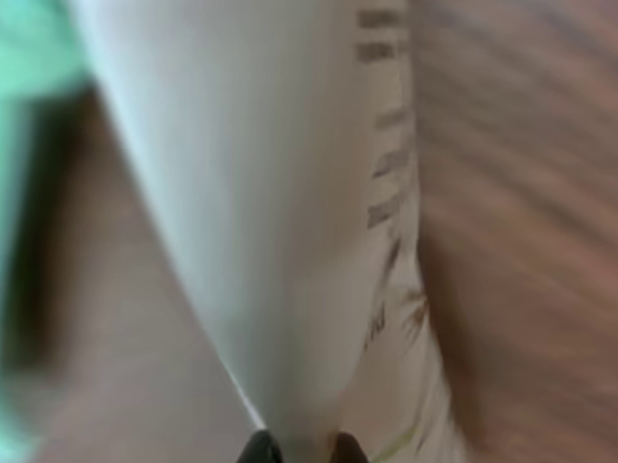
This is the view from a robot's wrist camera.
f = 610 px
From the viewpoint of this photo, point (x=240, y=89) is 130 mm away.
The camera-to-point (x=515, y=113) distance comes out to 127 mm.
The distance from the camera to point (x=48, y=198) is 139 mm.
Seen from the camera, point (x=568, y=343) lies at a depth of 143 mm.
